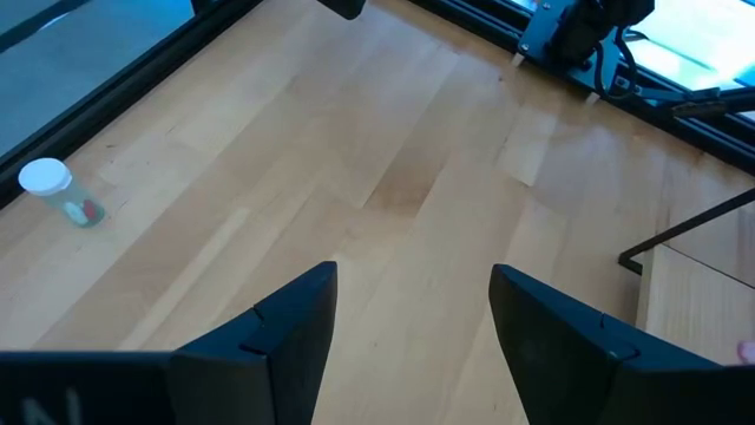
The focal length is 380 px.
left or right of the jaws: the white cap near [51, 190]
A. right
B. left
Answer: B
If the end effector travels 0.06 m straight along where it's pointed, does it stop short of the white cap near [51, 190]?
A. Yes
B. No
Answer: A
